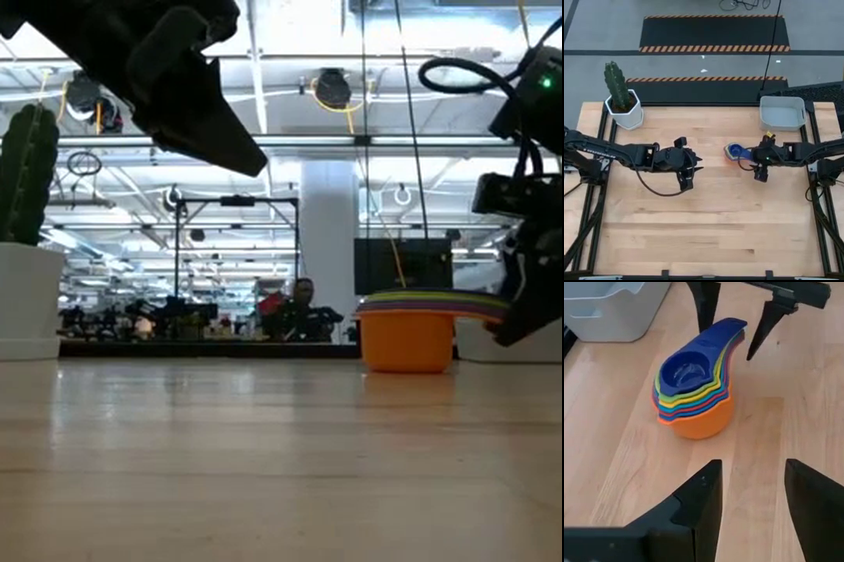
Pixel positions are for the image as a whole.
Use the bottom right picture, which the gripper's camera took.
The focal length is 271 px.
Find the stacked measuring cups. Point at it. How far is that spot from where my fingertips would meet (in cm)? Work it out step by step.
Where the fingertips would meet: pixel (754, 476), depth ≈ 11.0 cm
Stacked measuring cups: pixel (694, 393), depth ≈ 25.5 cm
Forward = object depth − fingertip depth = 25.5 − 11.0 = 14.5 cm
Right of the fingertips ≈ -4.3 cm
Down from the fingertips ≈ -5.3 cm
Distance = √(forward² + right² + down²) = √(14.5² + (-4.3)² + (-5.3)²) = 16.0 cm
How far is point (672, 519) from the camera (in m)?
0.062
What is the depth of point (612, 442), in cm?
32.3
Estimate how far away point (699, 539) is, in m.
0.065
